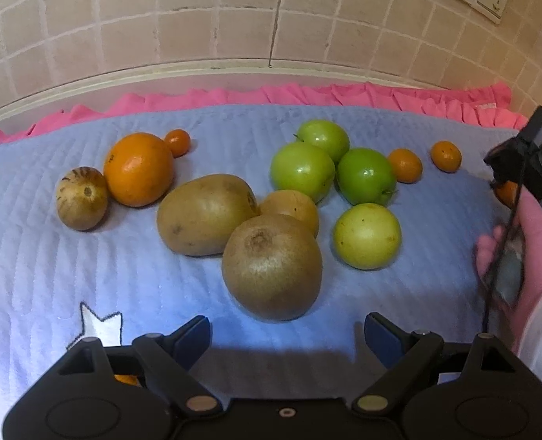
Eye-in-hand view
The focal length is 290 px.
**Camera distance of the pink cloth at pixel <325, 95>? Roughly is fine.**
roughly 14 inches

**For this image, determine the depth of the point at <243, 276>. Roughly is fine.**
roughly 6 inches

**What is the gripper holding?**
The gripper's jaws are open and nothing is held between them.

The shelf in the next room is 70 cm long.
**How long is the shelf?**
The shelf is 70 cm long.

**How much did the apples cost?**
Can't tell from the photo.

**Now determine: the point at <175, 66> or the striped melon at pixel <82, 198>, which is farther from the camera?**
the point at <175, 66>

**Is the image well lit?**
Yes, the scene is lit well enough to see the fruit clearly.

